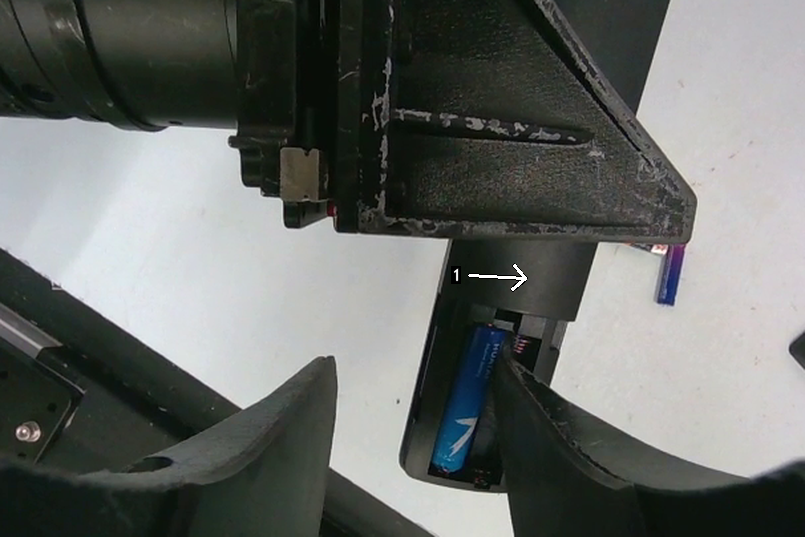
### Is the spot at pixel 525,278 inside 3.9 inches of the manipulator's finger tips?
Yep

